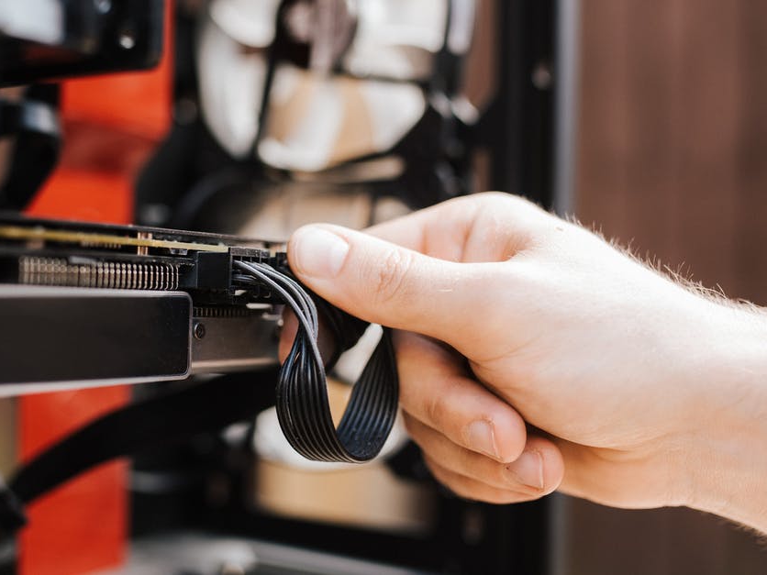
Measured from the camera, the cable bundle located at (313, 379) is 36.8 cm away.
